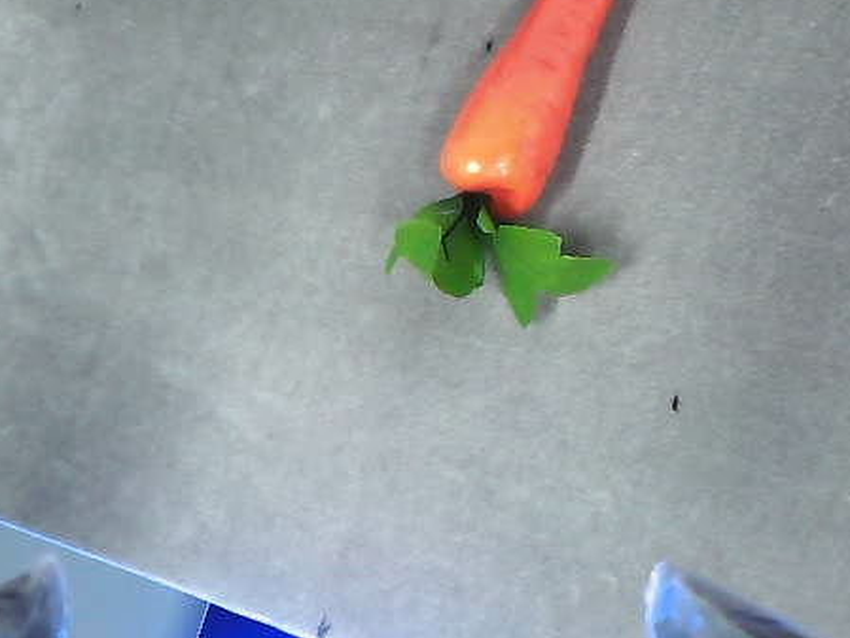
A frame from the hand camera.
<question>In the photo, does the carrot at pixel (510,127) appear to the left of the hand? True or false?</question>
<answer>False.</answer>
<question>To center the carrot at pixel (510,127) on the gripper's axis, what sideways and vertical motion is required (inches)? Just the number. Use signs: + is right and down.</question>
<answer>[2.1, -2.4]</answer>
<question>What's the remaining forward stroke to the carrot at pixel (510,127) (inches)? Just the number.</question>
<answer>8.2</answer>
